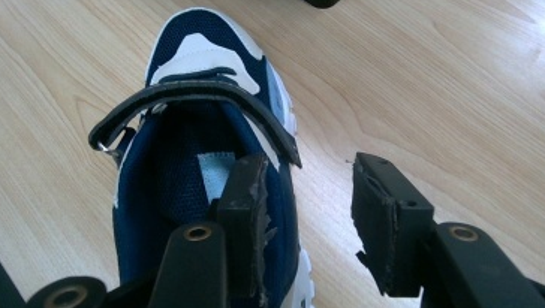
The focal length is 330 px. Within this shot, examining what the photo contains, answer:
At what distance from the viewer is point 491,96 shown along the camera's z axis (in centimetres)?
22.3

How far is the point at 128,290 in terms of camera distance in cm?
6.1

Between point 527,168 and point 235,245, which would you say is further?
point 527,168

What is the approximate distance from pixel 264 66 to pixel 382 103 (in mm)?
91

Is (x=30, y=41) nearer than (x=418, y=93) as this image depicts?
No

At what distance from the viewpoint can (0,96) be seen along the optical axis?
0.254 meters

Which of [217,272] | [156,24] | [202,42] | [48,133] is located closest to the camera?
[217,272]

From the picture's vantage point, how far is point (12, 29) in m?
0.280

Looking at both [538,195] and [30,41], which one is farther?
[30,41]

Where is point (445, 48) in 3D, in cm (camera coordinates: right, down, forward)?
(13.0, -7.9, 24.1)

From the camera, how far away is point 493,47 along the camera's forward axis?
23.8 centimetres

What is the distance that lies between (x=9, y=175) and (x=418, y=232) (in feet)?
0.872

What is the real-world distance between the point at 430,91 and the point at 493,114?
44 millimetres

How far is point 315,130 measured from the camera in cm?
22.3

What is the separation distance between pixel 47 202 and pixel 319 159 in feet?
0.604

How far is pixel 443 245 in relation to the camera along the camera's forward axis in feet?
0.208

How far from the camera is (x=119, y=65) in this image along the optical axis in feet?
0.844

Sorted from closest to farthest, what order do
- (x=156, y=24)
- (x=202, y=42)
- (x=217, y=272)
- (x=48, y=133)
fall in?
(x=217, y=272) < (x=202, y=42) < (x=48, y=133) < (x=156, y=24)

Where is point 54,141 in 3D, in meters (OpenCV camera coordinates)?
(-0.156, -0.009, 0.236)

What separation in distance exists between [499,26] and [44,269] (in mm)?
361

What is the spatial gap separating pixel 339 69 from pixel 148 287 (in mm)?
211

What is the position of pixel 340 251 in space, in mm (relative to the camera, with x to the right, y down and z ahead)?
(41, 59, 192)

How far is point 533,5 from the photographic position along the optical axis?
0.249 meters
